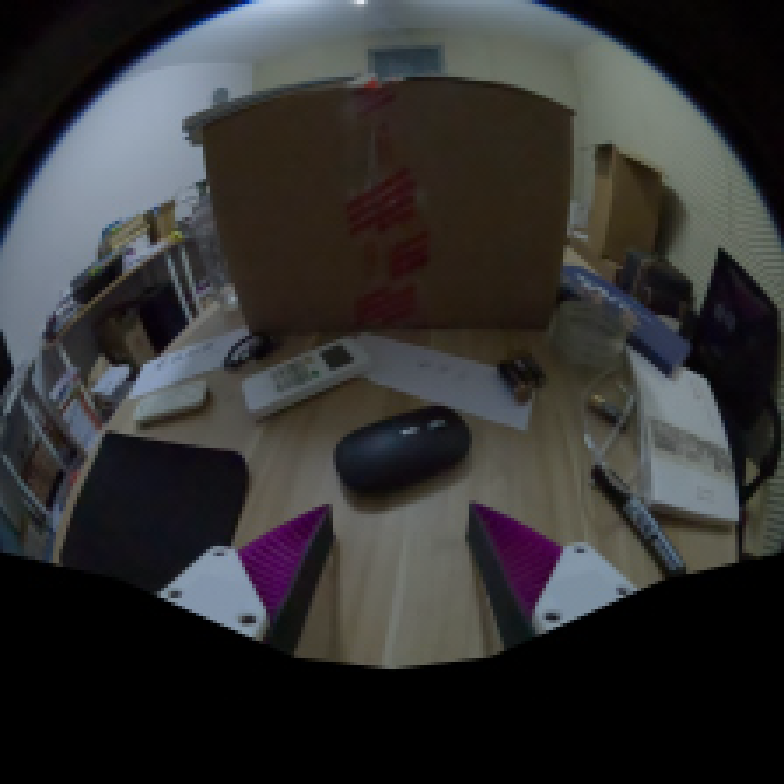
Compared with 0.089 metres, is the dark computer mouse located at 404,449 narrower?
Yes
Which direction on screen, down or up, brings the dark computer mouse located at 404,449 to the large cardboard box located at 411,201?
Up
